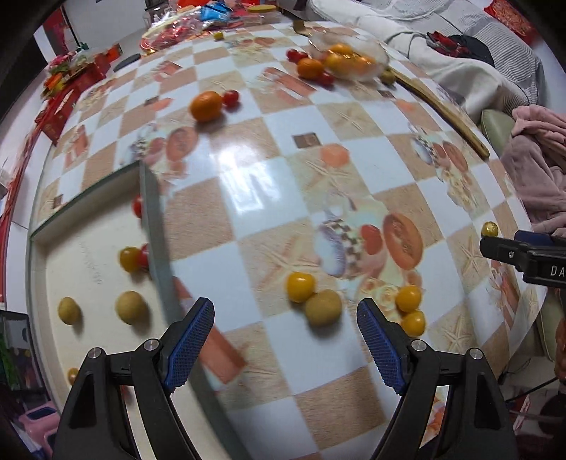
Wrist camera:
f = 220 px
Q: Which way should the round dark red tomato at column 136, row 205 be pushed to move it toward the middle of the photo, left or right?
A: Right.
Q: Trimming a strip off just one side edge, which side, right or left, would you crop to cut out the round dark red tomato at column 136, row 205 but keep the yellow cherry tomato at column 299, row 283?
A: Left.
